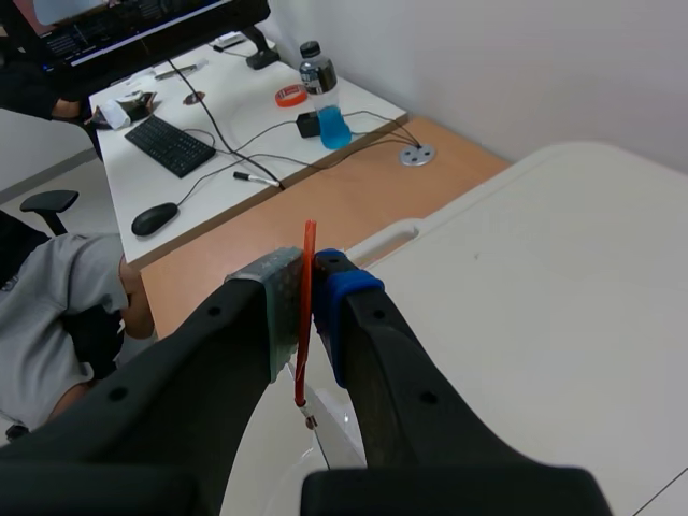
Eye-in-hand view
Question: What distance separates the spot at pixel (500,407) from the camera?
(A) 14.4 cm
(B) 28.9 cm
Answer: (B)

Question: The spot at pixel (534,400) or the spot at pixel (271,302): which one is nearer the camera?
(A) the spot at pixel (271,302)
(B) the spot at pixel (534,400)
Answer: (A)

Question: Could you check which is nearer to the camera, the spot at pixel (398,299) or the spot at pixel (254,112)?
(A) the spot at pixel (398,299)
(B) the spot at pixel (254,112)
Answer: (A)

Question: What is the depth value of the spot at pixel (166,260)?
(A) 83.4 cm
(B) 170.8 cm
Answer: (A)

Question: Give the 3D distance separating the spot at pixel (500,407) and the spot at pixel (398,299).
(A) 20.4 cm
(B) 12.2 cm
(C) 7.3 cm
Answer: (B)

